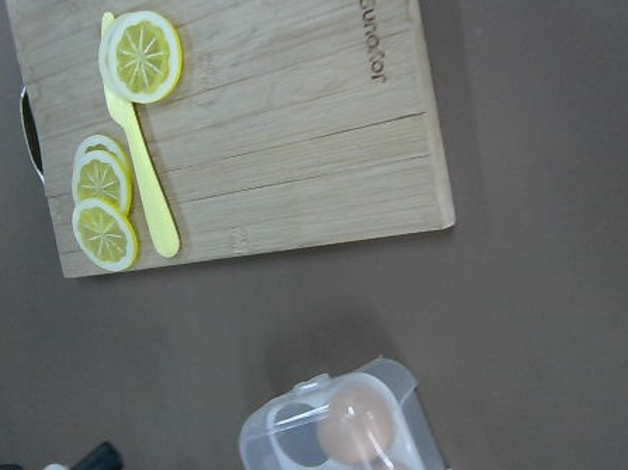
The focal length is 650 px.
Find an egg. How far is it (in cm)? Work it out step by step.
Pixel: (357, 428)
Edge pixels: (340, 462), (376, 390)
Span in pixels = √((376 - 340)² + (462 - 390)²) = 80 px
Actual span ≈ 4.3 cm
Depth = focal length × actual span / span in pixels = 650 × 4.3 / 80 = 34.9 cm
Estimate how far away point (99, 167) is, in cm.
46.5
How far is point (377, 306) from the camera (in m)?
0.398
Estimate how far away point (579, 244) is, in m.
0.335
